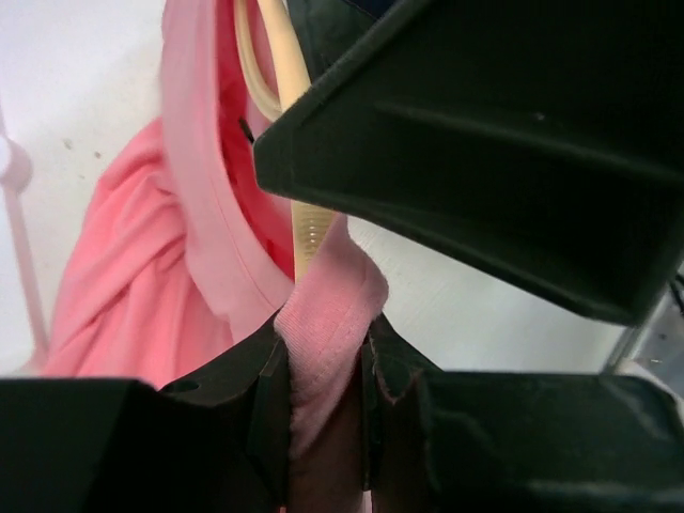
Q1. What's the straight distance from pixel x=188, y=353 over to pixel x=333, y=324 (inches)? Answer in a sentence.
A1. The segment joining pixel x=188, y=353 and pixel x=333, y=324 has a length of 10.2 inches.

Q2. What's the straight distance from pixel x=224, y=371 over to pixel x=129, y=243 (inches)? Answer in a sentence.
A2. The segment joining pixel x=224, y=371 and pixel x=129, y=243 has a length of 11.5 inches.

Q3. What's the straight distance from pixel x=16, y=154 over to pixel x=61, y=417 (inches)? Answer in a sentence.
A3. The segment joining pixel x=16, y=154 and pixel x=61, y=417 has a length of 16.4 inches.

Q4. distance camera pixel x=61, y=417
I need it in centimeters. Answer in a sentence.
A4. Along the camera's viewing axis, pixel x=61, y=417 is 3.3 centimeters out.

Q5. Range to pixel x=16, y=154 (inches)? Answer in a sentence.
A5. Pixel x=16, y=154 has a depth from the camera of 13.6 inches.

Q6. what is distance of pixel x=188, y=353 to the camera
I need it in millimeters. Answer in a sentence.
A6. Measured from the camera, pixel x=188, y=353 is 333 millimeters away.

